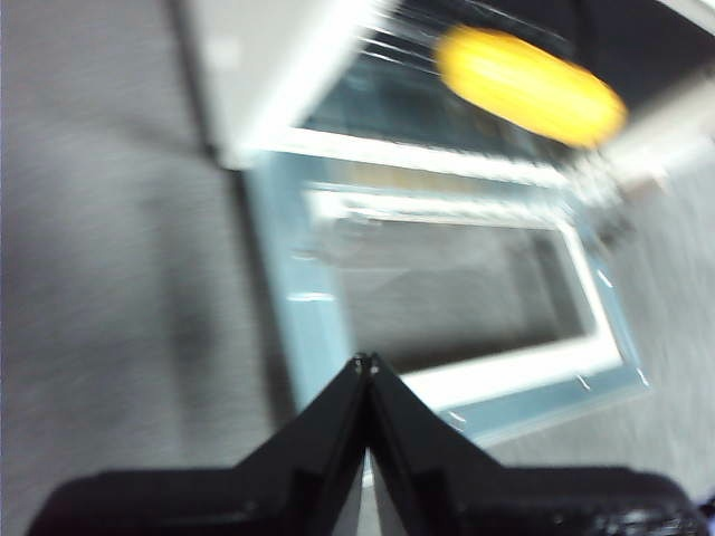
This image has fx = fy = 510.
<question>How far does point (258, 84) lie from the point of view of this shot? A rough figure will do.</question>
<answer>218 mm</answer>
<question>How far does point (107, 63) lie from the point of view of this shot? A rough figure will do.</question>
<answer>275 mm</answer>
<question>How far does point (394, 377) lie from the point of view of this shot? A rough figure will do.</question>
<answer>114 mm</answer>
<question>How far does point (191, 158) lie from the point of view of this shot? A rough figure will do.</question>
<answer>282 mm</answer>
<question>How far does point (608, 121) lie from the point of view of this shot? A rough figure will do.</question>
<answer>335 mm</answer>
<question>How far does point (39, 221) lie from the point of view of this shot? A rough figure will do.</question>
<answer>229 mm</answer>
